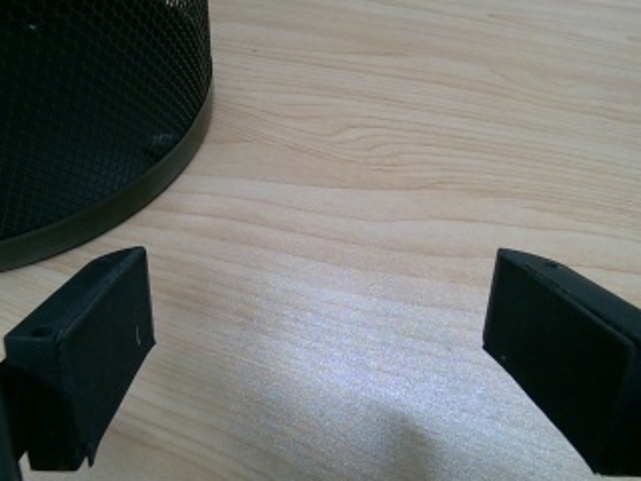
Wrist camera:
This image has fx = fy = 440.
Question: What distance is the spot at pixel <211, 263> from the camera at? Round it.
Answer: 15 cm.

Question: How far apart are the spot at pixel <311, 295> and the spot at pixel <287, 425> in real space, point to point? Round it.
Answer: 4 cm.

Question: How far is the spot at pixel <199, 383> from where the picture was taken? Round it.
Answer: 12 cm.

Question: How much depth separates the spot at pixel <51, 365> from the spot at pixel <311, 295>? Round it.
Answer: 9 cm.

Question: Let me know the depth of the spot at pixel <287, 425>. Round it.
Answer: 12 cm.

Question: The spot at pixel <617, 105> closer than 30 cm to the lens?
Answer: Yes.

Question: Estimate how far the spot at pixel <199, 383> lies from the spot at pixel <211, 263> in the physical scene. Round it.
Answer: 4 cm.

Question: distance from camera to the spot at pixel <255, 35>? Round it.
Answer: 24 cm.

